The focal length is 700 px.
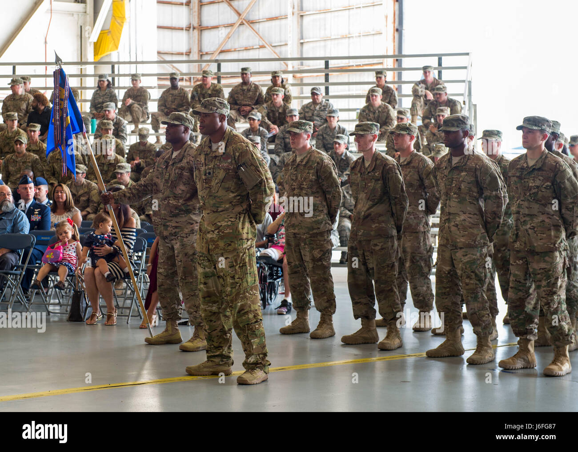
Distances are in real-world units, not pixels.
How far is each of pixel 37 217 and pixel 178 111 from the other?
701 centimetres

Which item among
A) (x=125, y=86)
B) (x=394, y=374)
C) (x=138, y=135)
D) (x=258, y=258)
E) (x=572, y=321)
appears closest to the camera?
(x=394, y=374)

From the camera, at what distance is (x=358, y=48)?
2522 cm

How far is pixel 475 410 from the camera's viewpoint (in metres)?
4.07

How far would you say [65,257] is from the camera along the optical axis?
26.7 ft

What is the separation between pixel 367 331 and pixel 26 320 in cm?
381

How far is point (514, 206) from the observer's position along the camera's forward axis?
5.47 meters

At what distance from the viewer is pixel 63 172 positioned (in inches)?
245

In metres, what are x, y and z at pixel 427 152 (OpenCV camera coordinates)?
(2.49, -1.34, 12.59)

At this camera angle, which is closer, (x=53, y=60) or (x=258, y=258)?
(x=258, y=258)

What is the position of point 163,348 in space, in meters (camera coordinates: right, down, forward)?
(-1.11, 1.09, 6.19)

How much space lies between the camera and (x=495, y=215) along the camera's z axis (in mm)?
5520

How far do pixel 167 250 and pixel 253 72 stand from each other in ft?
43.3

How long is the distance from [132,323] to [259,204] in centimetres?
340

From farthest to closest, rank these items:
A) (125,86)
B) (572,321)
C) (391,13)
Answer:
(391,13) → (125,86) → (572,321)

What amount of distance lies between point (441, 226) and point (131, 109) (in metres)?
12.4

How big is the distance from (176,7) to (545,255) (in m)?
25.5

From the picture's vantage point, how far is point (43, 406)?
13.5 feet

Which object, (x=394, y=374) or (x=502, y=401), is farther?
(x=394, y=374)

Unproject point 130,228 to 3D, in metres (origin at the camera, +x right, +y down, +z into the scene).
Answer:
(-1.77, 0.03, 7.77)

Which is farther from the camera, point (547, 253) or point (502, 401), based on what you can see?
point (547, 253)

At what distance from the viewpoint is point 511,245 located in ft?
17.7

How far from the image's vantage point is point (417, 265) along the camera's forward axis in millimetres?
7012
